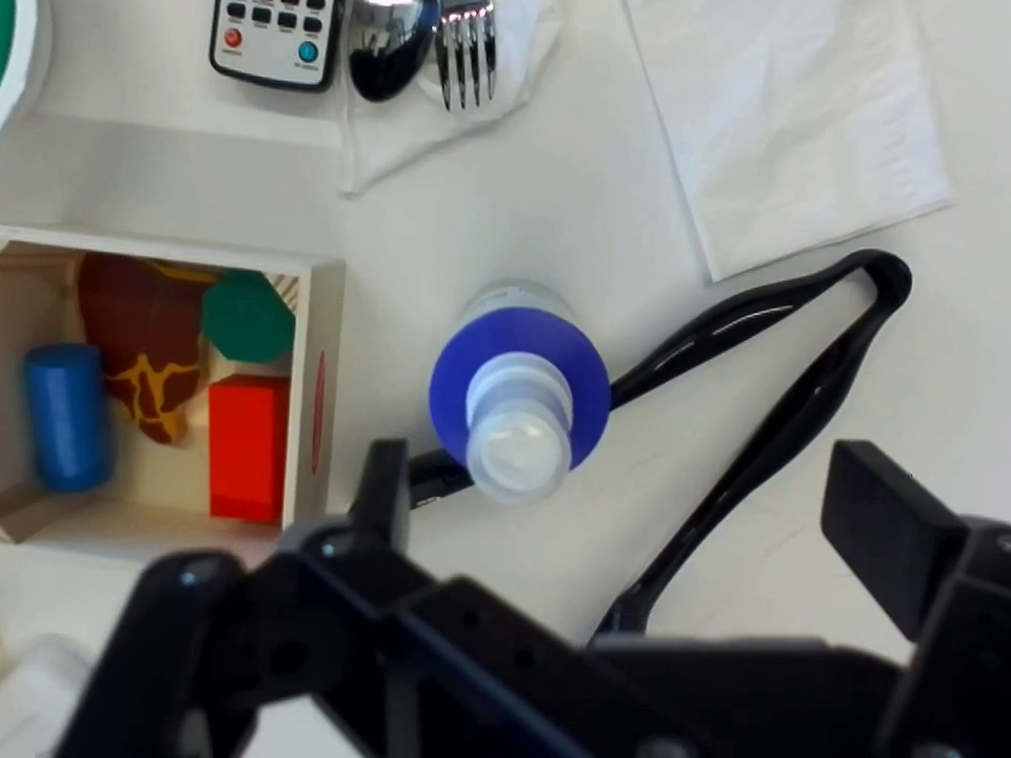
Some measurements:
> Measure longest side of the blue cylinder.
0.067 meters
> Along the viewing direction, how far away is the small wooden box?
0.327 meters
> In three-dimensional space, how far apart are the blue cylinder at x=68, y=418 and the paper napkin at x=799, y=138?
0.336 meters
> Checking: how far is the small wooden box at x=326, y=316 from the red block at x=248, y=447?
0.067 meters
